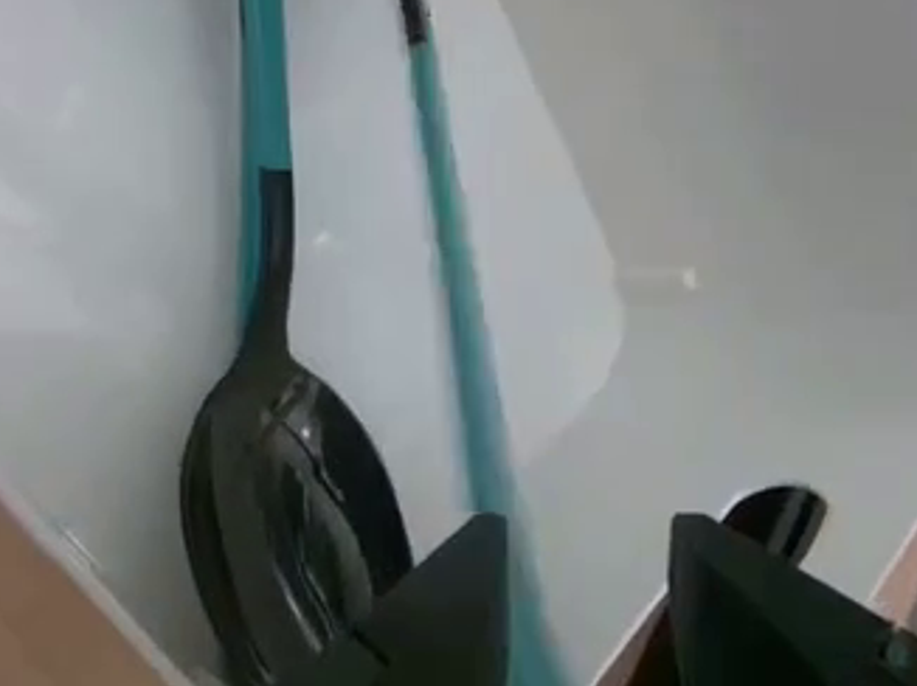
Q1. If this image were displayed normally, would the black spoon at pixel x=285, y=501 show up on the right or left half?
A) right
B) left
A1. B

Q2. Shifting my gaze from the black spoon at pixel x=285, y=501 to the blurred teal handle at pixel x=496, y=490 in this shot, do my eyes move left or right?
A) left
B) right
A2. B

